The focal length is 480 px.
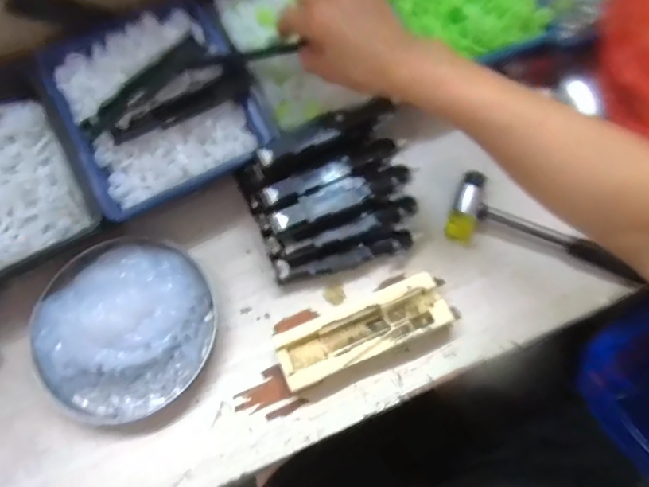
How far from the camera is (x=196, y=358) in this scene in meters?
0.391

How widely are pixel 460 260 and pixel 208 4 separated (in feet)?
1.028

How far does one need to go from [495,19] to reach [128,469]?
491 mm

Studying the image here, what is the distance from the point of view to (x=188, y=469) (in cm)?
36.1

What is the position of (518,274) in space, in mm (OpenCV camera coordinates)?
(170, 27, 418)

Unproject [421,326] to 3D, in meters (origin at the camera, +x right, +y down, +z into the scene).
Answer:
(0.078, 0.067, 0.384)

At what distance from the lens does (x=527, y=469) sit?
44.2 centimetres

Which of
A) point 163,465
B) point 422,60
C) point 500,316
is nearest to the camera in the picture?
point 422,60

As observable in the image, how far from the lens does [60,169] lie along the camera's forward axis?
1.299ft

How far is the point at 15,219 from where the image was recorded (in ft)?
1.275

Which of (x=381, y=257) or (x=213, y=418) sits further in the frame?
(x=381, y=257)

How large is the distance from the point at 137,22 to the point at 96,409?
32.3 cm

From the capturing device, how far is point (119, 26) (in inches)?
16.23

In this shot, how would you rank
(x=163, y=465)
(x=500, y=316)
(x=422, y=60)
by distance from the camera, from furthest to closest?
1. (x=500, y=316)
2. (x=163, y=465)
3. (x=422, y=60)

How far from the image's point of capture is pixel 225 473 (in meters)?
0.360

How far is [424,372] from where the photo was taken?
0.387 meters

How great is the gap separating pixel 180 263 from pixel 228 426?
0.138 metres

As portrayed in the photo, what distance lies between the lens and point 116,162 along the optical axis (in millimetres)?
397

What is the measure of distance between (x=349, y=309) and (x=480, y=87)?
0.193m

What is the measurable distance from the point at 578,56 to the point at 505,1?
108mm

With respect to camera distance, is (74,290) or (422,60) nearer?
(422,60)

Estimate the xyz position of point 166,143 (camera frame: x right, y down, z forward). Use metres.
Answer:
(-0.133, -0.084, 0.401)
